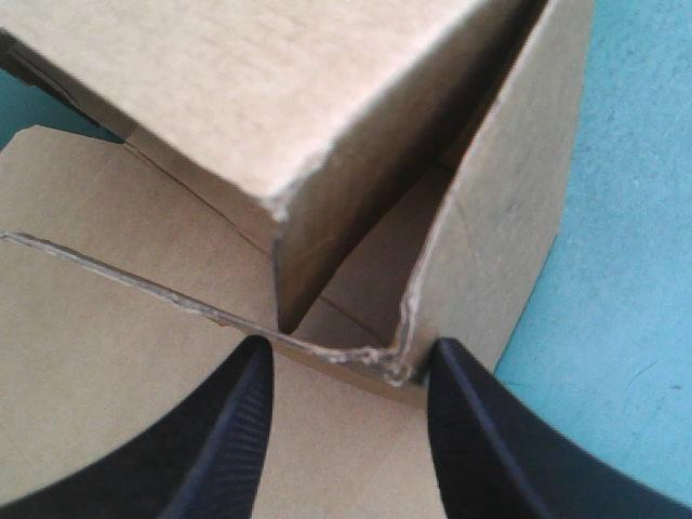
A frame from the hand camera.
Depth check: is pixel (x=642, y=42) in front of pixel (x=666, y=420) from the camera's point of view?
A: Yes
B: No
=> B: No
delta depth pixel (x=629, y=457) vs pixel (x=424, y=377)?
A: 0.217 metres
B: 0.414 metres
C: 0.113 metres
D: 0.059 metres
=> C: 0.113 metres
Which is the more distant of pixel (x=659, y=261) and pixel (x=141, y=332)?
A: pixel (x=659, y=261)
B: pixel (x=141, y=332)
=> B: pixel (x=141, y=332)
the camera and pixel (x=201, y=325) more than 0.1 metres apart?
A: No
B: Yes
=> B: Yes
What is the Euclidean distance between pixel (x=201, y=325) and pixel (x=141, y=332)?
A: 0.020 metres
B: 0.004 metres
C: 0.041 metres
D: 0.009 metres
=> C: 0.041 metres
